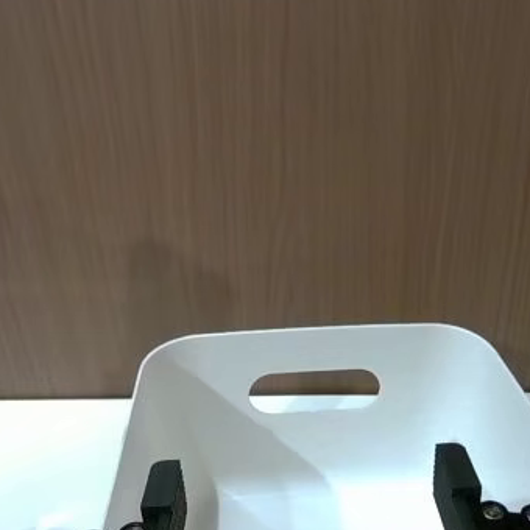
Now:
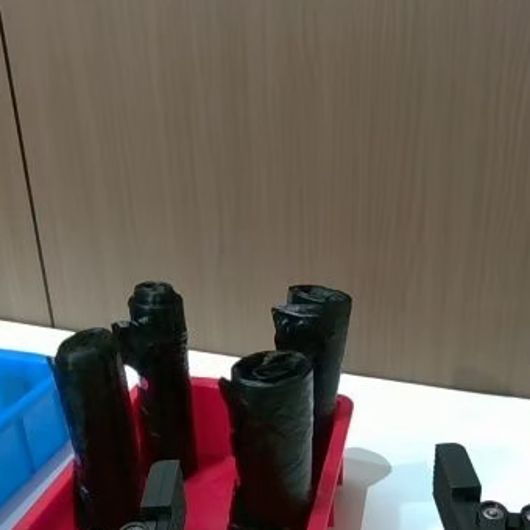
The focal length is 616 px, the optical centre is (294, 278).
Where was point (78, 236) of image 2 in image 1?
out of view
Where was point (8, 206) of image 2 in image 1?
out of view
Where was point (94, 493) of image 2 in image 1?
out of view
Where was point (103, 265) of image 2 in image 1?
out of view
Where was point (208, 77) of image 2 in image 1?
out of view
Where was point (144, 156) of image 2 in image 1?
out of view
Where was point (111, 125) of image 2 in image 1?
out of view
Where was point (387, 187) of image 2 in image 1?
out of view
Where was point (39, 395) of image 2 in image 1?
out of view
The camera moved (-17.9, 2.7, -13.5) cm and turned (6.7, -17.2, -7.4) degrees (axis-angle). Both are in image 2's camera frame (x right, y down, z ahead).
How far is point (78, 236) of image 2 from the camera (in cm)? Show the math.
Same point in image 1: out of view, so can't triangulate
Depth by eye ≈ 71.0 cm
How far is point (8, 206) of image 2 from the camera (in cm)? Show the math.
Same point in image 1: out of view, so can't triangulate
Depth by eye ≈ 72.6 cm
